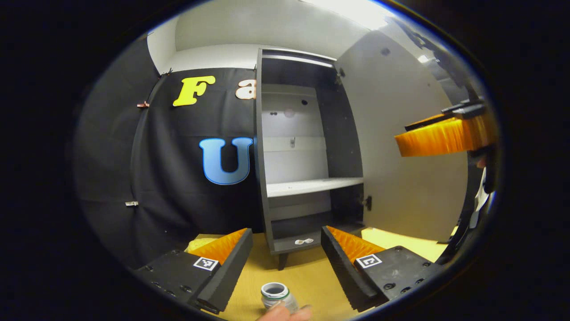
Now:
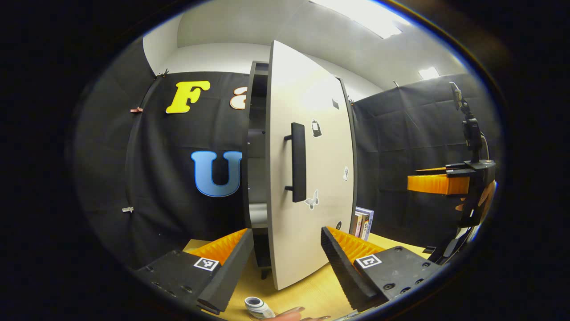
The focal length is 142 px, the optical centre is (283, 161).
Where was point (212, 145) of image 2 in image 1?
[220, 133]
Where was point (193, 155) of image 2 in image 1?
[201, 143]
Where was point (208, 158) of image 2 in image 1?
[216, 145]
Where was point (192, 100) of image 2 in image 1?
[199, 93]
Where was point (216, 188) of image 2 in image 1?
[226, 175]
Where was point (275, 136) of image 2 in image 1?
moved
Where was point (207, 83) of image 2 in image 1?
[212, 77]
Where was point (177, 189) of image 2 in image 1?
[185, 179]
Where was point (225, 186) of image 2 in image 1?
[235, 172]
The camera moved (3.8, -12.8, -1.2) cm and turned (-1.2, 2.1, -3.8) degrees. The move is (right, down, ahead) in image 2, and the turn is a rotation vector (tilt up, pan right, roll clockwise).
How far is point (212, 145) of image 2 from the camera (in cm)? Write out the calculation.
In image 1: (220, 133)
Lens distortion: too large to triangulate
Depth by eye ~ 79.9 cm
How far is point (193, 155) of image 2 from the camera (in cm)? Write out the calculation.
In image 1: (201, 143)
Lens distortion: too large to triangulate
Depth by eye ~ 74.4 cm
